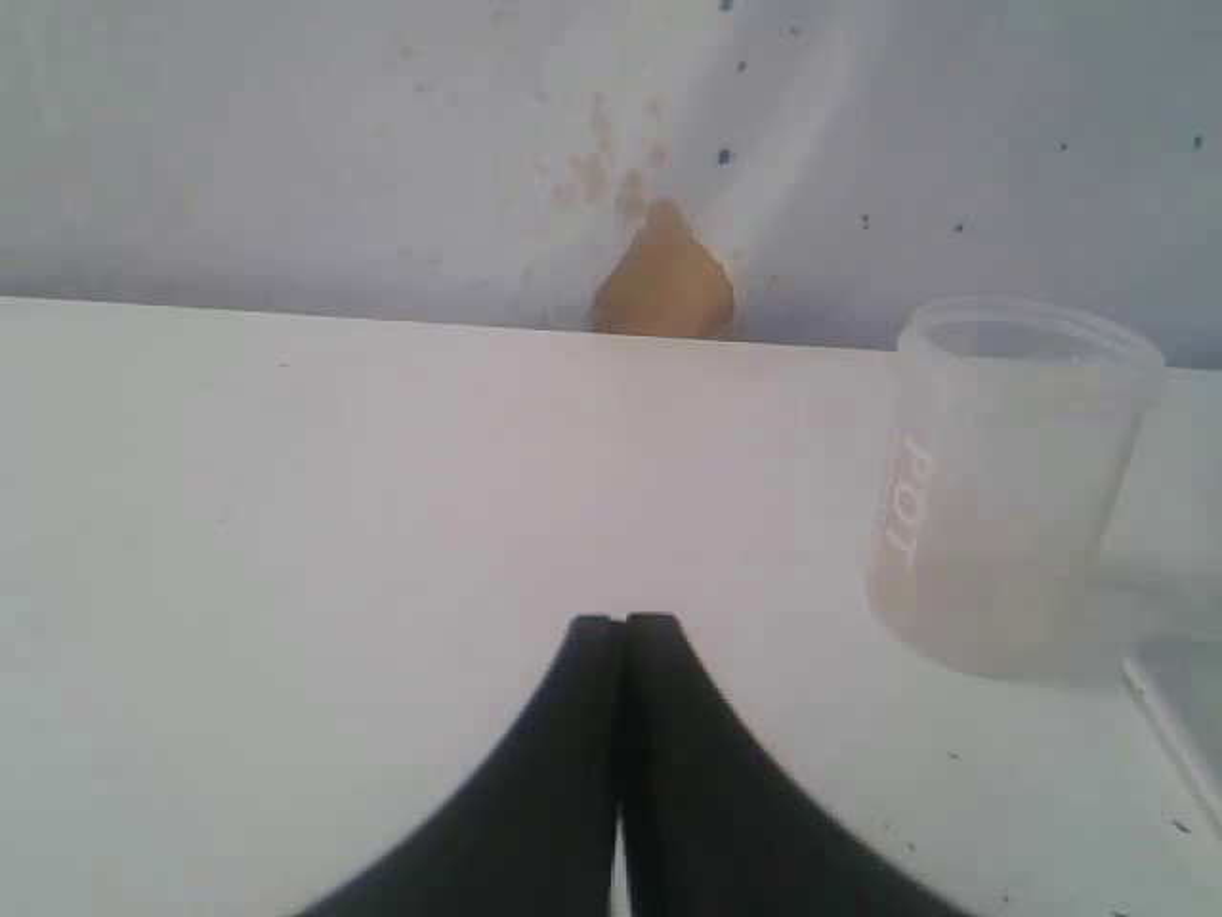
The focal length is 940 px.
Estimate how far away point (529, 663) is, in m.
0.399
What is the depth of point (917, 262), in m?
0.738
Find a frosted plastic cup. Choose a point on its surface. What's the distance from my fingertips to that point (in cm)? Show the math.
Where the fingertips would meet: at (620, 666), depth ≈ 12.0 cm
Frosted plastic cup: at (1024, 400), depth ≈ 33.4 cm
Forward = object depth - fingertip depth = 33.4 - 12.0 = 21.4 cm
Right of the fingertips ≈ 14.5 cm
Down from the fingertips ≈ -3.8 cm
Straight-line distance = sqrt(forward^2 + right^2 + down^2) = sqrt(21.4^2 + 14.5^2 + (-3.8)^2) = 26.1 cm
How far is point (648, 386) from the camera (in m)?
0.646
